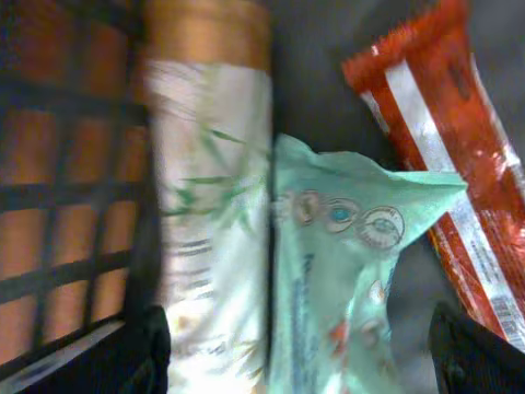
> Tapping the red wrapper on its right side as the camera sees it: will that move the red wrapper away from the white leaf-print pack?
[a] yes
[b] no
b
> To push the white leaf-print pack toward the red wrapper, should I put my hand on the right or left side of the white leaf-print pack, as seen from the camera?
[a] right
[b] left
b
